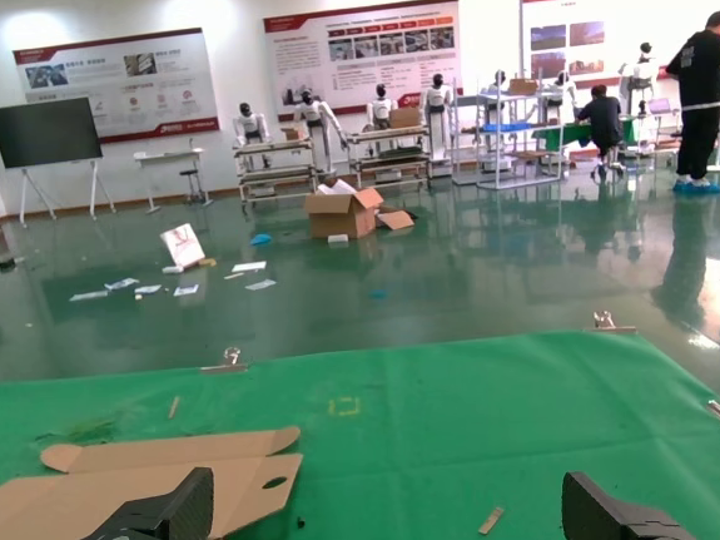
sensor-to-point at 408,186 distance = 7.08 meters
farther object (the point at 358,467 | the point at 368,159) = The point at 368,159
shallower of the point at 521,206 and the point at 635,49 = The point at 521,206
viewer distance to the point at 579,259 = 3.58 meters
